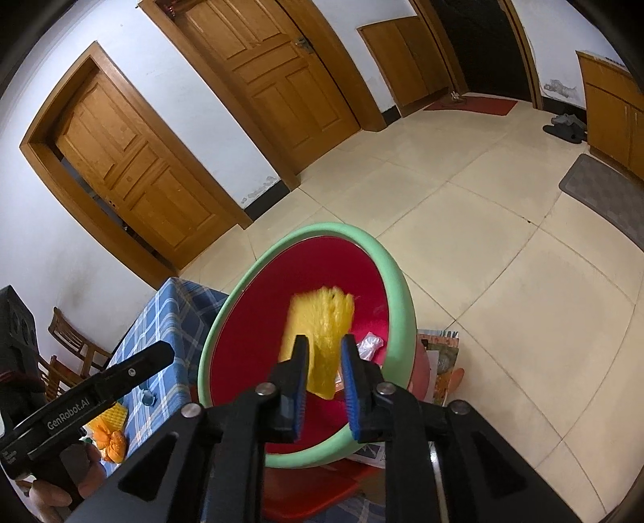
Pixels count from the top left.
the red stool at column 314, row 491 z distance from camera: 22 centimetres
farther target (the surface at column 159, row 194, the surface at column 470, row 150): the surface at column 159, row 194
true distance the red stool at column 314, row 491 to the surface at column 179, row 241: 217 centimetres
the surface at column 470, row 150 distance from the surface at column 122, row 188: 247 centimetres
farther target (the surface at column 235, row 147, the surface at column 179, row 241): the surface at column 179, row 241
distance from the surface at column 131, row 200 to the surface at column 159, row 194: 28 centimetres
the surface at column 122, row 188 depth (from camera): 140 centimetres
